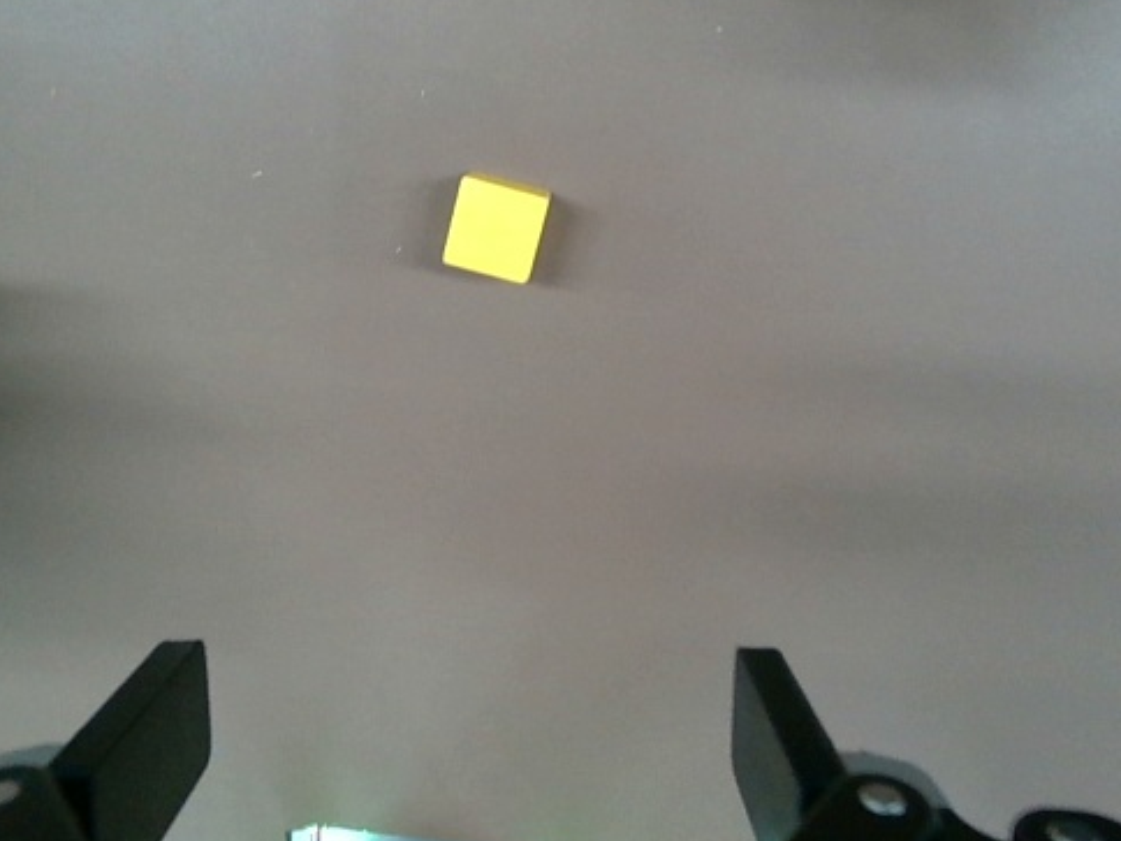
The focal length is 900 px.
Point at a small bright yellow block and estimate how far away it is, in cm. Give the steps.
Position in the image: (499, 214)
Opposite edges: (483, 274), (508, 180)
Span in pixels = √((508 - 483)² + (274 - 180)²) = 97 px
Real span ≈ 5.4 cm
Depth = focal length · real span / span in pixels = 900 · 5.4 / 97 = 50.1 cm
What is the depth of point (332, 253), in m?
0.551
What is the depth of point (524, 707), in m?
0.626
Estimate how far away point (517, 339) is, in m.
0.560
